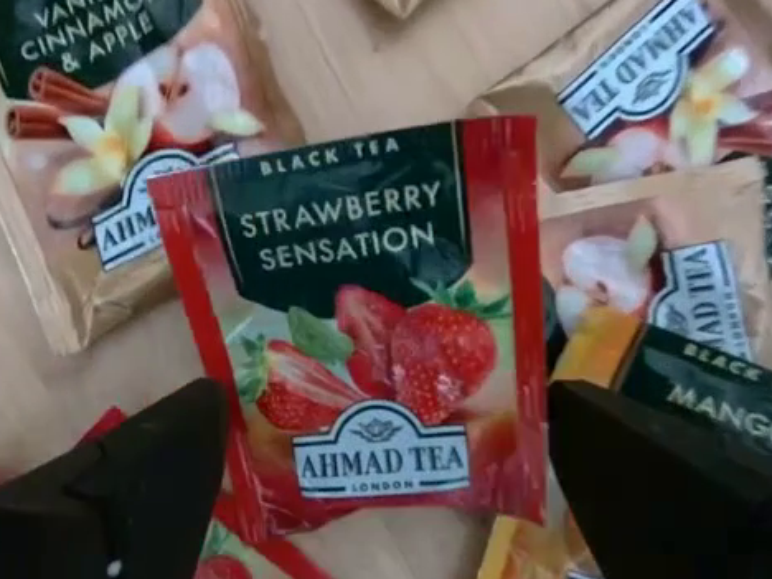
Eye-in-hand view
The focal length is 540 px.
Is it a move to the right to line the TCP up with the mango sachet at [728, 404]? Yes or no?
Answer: Yes
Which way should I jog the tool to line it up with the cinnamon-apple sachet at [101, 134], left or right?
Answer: Left
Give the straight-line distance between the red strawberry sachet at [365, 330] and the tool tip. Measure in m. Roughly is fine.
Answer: 0.02 m
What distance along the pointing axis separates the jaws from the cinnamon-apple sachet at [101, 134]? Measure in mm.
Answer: 15 mm
